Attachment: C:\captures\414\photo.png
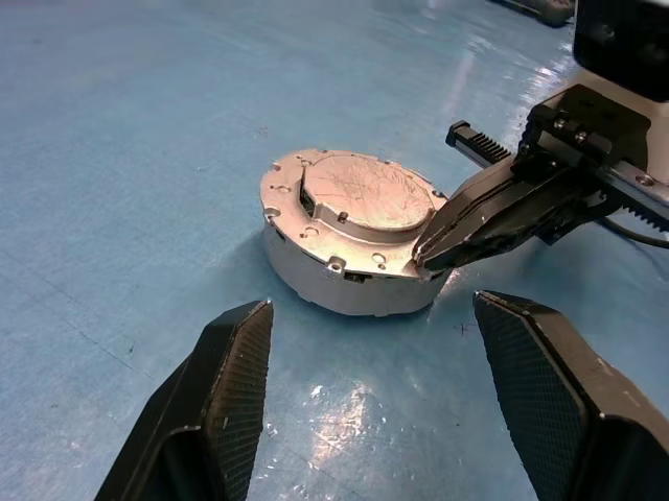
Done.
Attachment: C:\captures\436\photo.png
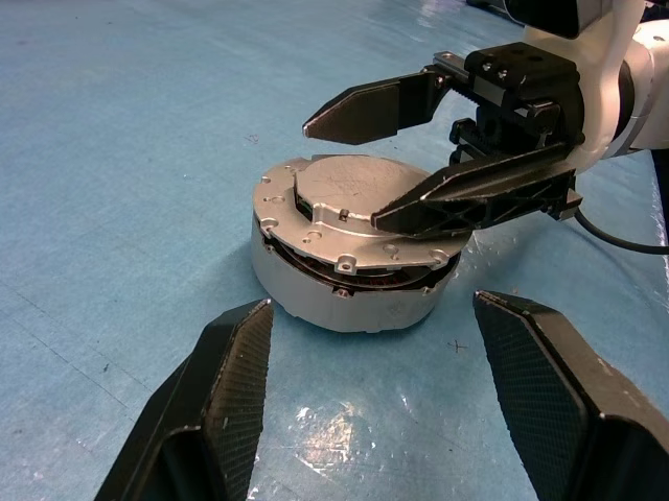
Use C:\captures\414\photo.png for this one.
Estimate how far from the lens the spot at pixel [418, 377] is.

0.170 m

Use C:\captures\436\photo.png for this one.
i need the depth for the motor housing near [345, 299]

0.157 m

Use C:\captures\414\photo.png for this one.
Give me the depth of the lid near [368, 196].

0.180 m

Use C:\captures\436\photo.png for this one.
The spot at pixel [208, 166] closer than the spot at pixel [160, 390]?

No

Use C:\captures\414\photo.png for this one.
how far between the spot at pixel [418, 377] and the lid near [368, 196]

0.079 m

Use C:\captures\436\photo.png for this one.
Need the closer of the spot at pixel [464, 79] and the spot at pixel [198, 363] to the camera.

The spot at pixel [198, 363]

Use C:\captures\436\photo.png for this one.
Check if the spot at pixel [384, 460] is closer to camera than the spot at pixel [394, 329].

Yes

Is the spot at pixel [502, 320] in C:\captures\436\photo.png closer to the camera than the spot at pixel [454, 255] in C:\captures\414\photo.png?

Yes

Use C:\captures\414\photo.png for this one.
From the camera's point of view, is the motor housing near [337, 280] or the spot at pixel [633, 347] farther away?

The spot at pixel [633, 347]

